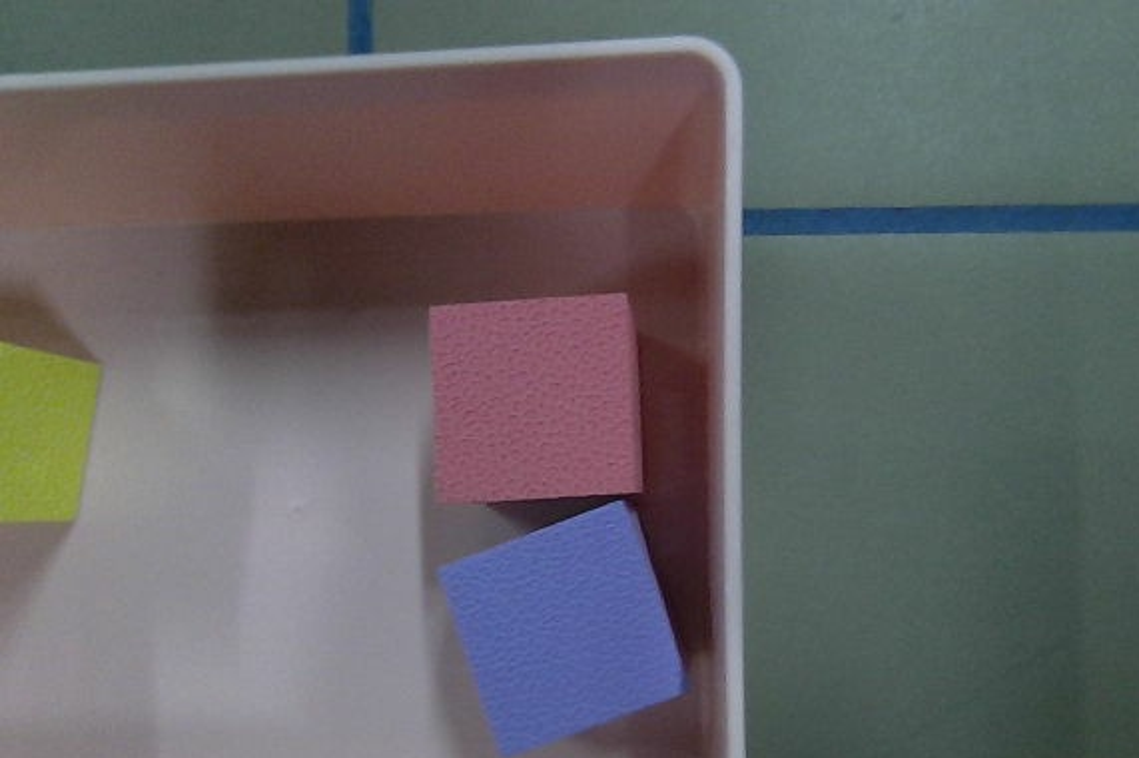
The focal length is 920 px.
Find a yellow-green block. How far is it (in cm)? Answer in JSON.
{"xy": [46, 389], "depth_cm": 32.9}
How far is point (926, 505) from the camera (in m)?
0.334
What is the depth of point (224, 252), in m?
0.353
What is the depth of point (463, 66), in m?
0.249
